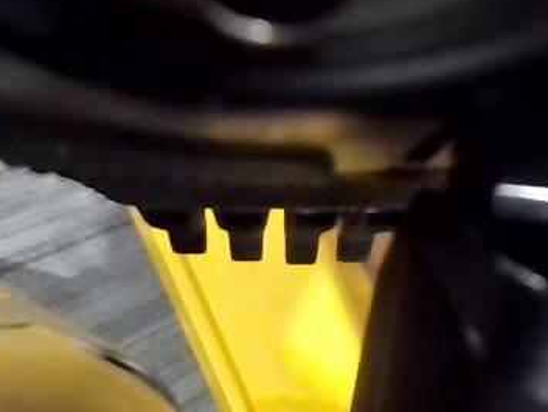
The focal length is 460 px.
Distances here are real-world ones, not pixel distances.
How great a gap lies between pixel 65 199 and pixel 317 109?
69.0 cm

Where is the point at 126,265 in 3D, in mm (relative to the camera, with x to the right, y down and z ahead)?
(-219, 88, 674)

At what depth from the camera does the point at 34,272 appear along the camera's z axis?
2.011ft

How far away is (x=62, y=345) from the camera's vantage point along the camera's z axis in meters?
0.17

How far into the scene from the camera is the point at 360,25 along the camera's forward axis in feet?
0.15

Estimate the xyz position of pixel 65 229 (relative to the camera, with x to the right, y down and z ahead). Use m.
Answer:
(-0.295, 0.035, 0.655)

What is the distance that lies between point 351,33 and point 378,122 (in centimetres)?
1.0

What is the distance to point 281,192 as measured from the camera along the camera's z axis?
66 mm

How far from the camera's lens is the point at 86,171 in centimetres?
6.3

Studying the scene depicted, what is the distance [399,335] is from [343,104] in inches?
1.12

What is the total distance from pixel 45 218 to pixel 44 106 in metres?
0.66

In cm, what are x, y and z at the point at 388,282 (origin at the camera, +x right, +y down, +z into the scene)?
(1.6, 1.0, 6.2)

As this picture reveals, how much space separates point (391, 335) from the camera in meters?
0.06

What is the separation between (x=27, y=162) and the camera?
0.208 ft

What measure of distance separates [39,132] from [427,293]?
0.161ft

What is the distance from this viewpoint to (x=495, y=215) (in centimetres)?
5.3

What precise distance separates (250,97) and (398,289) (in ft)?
0.10

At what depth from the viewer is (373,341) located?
0.209 ft
